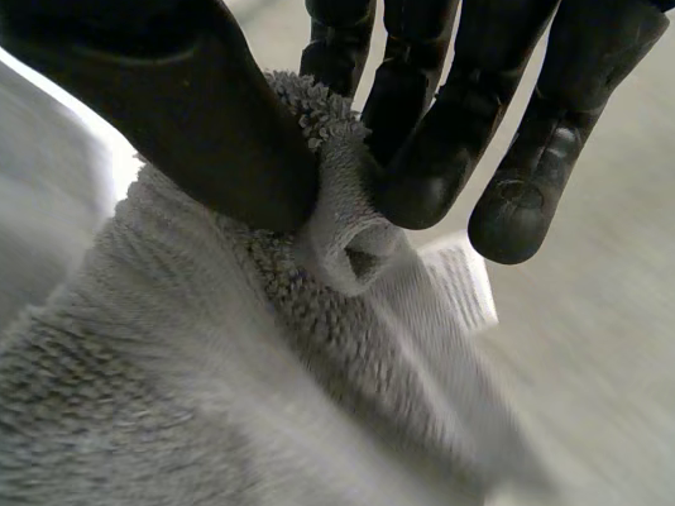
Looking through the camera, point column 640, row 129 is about 525 millimetres away.
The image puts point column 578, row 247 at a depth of 528 millimetres.
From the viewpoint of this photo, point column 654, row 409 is 463 millimetres away.
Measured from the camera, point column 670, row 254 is 487 millimetres away.
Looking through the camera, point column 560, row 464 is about 488 millimetres away.
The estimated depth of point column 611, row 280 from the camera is 506 millimetres.
